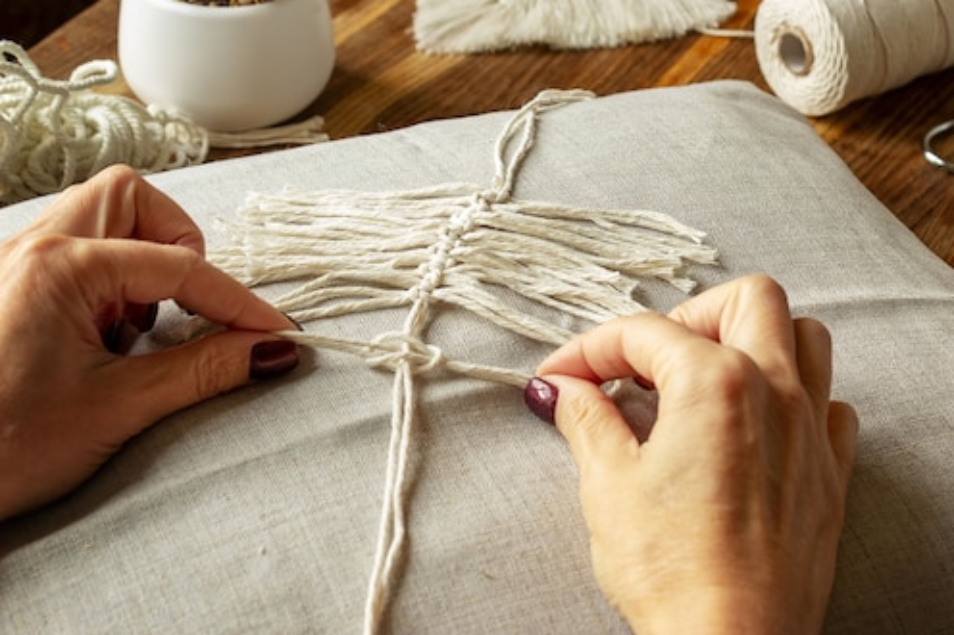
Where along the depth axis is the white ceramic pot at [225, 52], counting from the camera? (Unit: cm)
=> 98.4cm
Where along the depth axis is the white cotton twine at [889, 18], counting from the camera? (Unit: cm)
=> 107.1cm
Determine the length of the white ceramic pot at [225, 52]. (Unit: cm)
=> 9.8cm
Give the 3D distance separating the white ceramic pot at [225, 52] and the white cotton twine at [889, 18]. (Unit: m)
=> 0.324m
